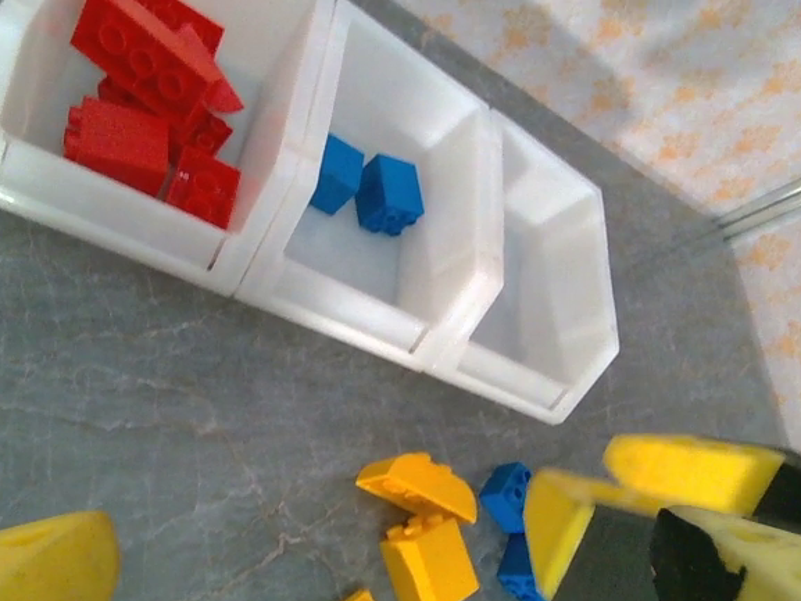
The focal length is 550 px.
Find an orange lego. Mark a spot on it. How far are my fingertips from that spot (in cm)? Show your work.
Where the fingertips would meet: pixel (380, 536), depth ≈ 9.4 cm
Orange lego: pixel (412, 482), depth ≈ 28.6 cm
Forward = object depth - fingertip depth = 28.6 - 9.4 = 19.2 cm
Right of the fingertips ≈ 1.9 cm
Down from the fingertips ≈ 4.3 cm
Total distance = sqrt(forward^2 + right^2 + down^2) = sqrt(19.2^2 + 1.9^2 + 4.3^2) = 19.8 cm
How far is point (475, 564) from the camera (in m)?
0.331
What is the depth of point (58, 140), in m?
0.268
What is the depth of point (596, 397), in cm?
46.3
